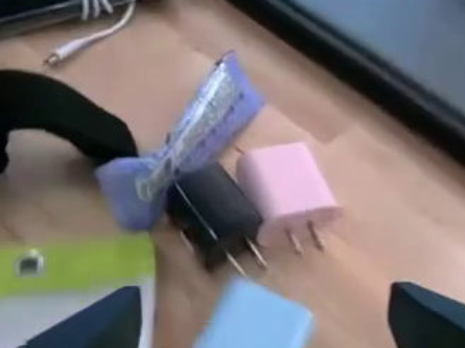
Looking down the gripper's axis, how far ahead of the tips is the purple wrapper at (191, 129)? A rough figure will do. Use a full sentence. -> Along the gripper's pointing direction, the purple wrapper at (191, 129) lies ahead of the fingertips by 6 in.
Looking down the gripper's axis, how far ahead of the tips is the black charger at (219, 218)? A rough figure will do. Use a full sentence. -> Along the gripper's pointing direction, the black charger at (219, 218) lies ahead of the fingertips by 4 in.
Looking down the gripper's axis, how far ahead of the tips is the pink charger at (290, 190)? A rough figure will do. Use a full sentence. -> Along the gripper's pointing direction, the pink charger at (290, 190) lies ahead of the fingertips by 5 in.
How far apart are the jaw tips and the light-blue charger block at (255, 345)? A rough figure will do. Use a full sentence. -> The separation between the fingertips and the light-blue charger block at (255, 345) measures 3 in.
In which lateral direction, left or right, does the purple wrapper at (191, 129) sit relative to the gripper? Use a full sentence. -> Relative to the end effector, the purple wrapper at (191, 129) falls on the left.
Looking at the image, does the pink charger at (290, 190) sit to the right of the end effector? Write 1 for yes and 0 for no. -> 1
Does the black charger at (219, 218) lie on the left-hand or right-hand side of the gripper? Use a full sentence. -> The black charger at (219, 218) is positioned to the gripper's left.
